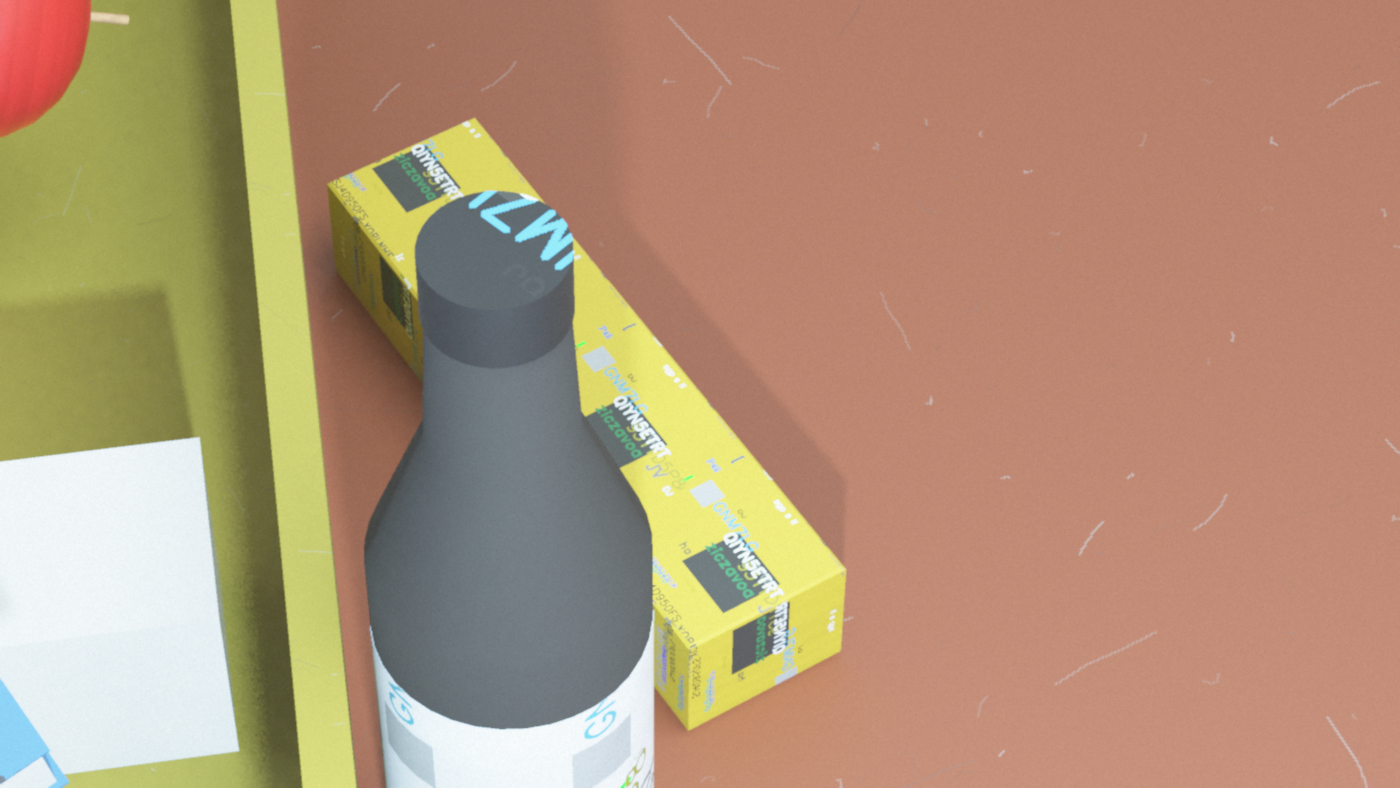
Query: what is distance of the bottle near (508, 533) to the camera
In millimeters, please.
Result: 747
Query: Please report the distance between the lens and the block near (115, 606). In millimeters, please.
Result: 871
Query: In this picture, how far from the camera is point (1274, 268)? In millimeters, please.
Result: 1017
